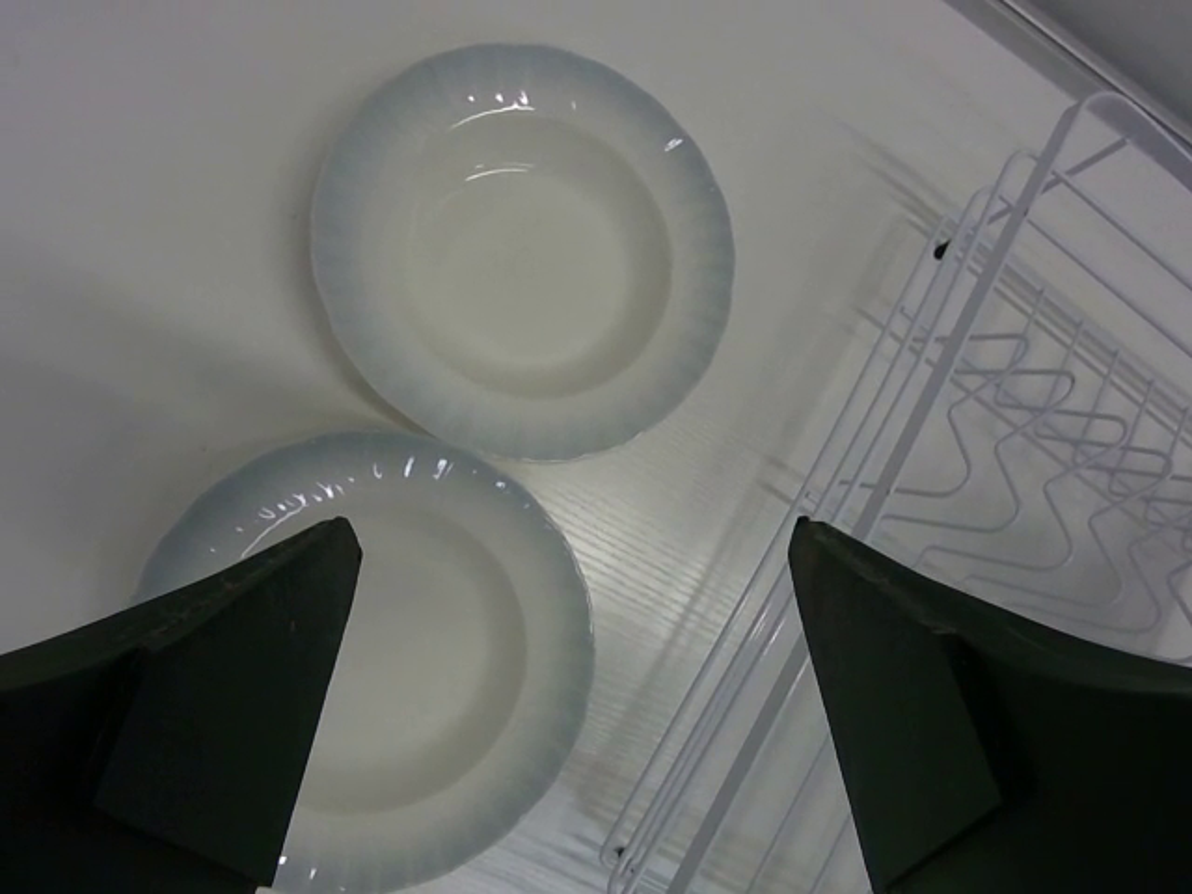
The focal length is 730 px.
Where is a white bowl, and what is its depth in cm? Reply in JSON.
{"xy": [524, 233], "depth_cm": 33.7}
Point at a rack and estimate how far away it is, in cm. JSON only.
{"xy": [1008, 451], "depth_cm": 41.0}
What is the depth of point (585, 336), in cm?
34.1
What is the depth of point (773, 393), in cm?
37.4
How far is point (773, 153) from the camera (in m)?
0.382
